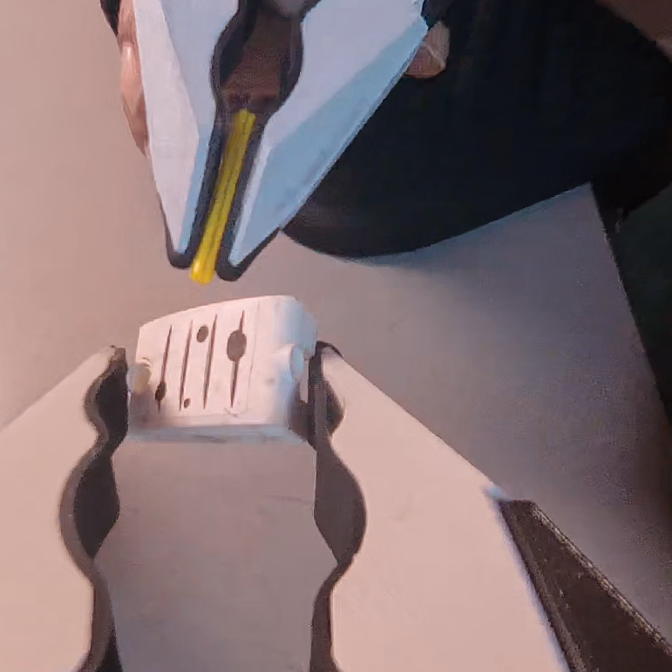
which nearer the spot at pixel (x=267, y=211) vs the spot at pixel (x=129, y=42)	spot at pixel (x=267, y=211)
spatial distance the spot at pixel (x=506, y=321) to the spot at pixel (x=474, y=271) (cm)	2.5
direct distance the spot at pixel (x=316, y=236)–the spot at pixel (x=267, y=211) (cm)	13.0
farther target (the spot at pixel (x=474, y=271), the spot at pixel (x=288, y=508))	spot at pixel (x=474, y=271)
